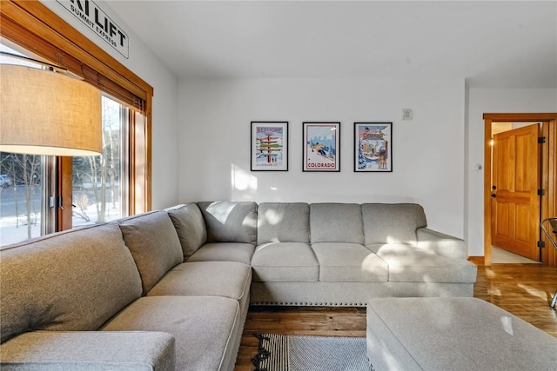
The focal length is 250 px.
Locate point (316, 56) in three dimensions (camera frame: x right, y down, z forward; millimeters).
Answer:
(403, -1370, 2639)

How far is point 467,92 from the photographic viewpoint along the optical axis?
3408 mm

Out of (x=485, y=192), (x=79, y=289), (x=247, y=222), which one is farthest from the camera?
(x=485, y=192)

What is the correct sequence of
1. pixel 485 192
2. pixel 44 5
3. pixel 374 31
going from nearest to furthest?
1. pixel 44 5
2. pixel 374 31
3. pixel 485 192

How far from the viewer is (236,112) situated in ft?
10.5

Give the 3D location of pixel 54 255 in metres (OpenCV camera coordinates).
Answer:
(-0.91, 0.29, 1.01)

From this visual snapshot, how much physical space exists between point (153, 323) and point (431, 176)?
11.1 feet

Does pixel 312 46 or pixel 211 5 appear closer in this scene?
pixel 211 5

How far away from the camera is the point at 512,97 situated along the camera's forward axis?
347cm

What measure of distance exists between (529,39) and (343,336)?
3111 millimetres

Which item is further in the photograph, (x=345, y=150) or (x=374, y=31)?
(x=345, y=150)

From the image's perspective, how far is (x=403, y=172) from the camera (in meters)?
3.22

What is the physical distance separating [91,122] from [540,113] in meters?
5.11

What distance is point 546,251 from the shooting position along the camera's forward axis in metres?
3.57

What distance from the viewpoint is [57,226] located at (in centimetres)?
157

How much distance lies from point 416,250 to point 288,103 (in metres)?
2.23

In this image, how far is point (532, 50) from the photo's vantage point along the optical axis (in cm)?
250

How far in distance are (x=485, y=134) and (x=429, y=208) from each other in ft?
4.59

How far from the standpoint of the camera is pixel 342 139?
10.5 feet

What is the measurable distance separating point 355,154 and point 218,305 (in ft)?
8.28

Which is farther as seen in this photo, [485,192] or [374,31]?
[485,192]

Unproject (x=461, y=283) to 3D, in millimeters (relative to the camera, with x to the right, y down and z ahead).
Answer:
(1590, 853, 2152)

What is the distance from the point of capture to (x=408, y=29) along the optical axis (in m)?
2.15
